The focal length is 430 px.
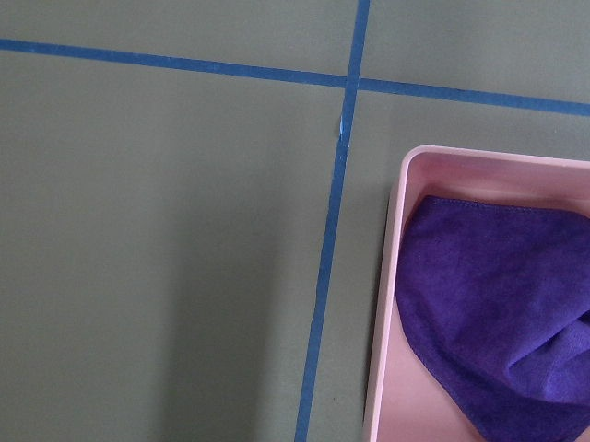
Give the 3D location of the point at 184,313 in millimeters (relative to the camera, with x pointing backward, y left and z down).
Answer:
(-368, 96, 81)

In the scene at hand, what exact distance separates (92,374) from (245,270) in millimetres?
164

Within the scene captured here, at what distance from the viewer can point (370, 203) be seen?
1.174ft

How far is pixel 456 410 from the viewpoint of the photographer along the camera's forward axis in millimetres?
349

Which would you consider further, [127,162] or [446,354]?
[127,162]

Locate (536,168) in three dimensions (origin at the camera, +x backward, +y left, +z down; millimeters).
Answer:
(-268, -151, -32)

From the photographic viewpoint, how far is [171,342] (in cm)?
36.8

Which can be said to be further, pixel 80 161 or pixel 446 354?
pixel 80 161

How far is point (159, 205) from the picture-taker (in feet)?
1.216

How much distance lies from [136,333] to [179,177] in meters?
0.141

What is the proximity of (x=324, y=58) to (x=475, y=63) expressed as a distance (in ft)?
0.409

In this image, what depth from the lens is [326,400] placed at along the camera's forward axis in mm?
358

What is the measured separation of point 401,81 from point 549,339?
0.747ft

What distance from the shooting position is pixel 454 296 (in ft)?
1.088

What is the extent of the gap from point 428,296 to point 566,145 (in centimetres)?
17.0

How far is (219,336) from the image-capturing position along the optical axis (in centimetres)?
36.5

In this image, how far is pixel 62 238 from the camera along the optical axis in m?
0.377

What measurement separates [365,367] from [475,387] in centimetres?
8.6

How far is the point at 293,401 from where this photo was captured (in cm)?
36.0

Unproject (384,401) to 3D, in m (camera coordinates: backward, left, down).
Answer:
(-0.351, -0.073, 0.150)
